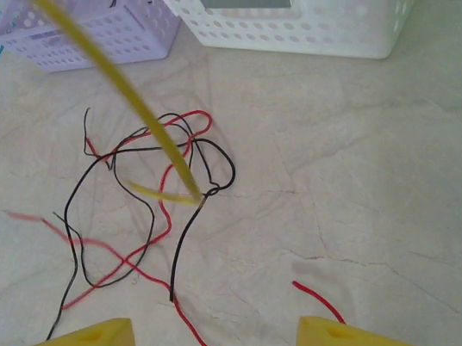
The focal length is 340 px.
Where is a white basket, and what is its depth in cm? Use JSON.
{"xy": [336, 27], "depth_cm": 24.6}
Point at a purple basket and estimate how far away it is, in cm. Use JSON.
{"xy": [135, 30], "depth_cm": 34.7}
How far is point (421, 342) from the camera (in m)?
0.197
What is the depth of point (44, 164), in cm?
43.6
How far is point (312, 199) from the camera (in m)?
0.255
